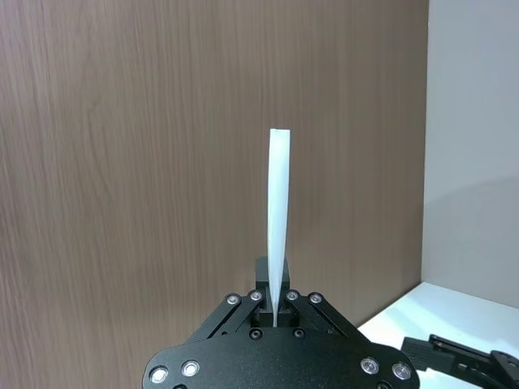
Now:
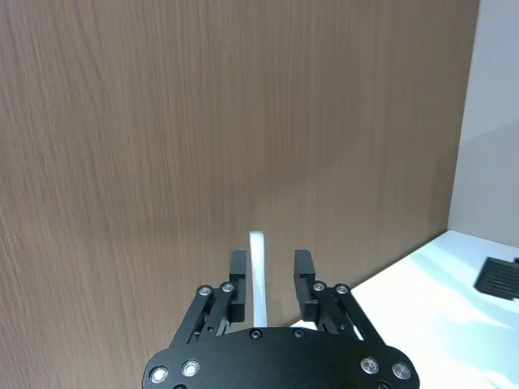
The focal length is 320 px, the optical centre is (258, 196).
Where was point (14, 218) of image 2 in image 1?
[33, 310]
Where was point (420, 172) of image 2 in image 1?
[388, 233]
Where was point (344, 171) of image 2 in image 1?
[315, 241]
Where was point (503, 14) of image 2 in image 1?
[445, 99]
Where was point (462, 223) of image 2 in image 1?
[433, 276]
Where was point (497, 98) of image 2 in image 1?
[450, 166]
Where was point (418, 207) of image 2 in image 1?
[390, 264]
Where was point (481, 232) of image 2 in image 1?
[451, 285]
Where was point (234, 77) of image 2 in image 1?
[216, 177]
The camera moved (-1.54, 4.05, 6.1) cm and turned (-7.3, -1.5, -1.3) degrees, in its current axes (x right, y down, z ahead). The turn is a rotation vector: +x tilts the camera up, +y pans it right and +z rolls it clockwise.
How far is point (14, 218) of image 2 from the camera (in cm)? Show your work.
Match in image 1: (33, 310)
Lens distortion: small
Corrected for the turn = (33, 310) rotated by (7.3, 1.5, 1.3) degrees = (51, 260)
Parallax in y = 260 − 218 = 42 px
Pixels from centre = 260 − 196 = 64 px
Depth = (focal length × move down − pixels from centre × move ahead) / parallax = (320 × 4.05 − 64 × 6.1) / 42 = (1296 − 390.4) / 42 = 905.6 / 42 = 21.6 cm
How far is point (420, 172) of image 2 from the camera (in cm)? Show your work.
Match in image 1: (388, 233)
Lens distortion: small
Corrected for the turn = (388, 233) rotated by (7.3, 1.5, 1.3) degrees = (396, 195)
Parallax in x = 396 − 420 = -24 px
Pixels from centre = 396 − 258 = 138 px
Depth = (focal length × move right − pixels from centre × move ahead) / parallax = (320 × (-1.54) − 138 × 6.1) / (-24) = (-492.8 − 841.8) / (-24) = -1334.6 / (-24) = 55.6 cm
